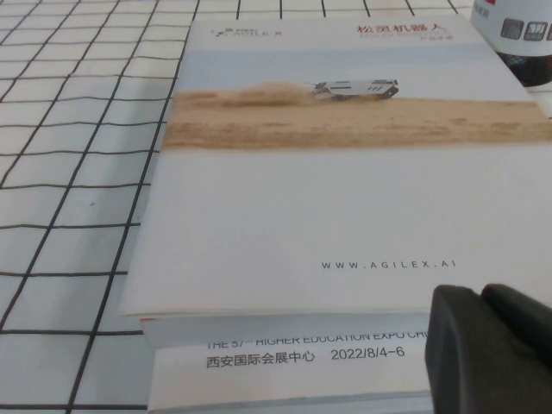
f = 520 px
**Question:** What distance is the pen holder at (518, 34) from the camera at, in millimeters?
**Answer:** 421 millimeters

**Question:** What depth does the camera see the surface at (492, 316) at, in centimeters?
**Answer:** 9.6 centimeters

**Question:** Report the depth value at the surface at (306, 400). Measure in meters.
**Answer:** 0.196 meters

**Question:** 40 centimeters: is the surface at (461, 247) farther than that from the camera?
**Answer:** no

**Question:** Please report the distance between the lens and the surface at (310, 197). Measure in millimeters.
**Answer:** 244 millimeters

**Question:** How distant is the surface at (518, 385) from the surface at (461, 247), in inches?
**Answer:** 6.1 inches

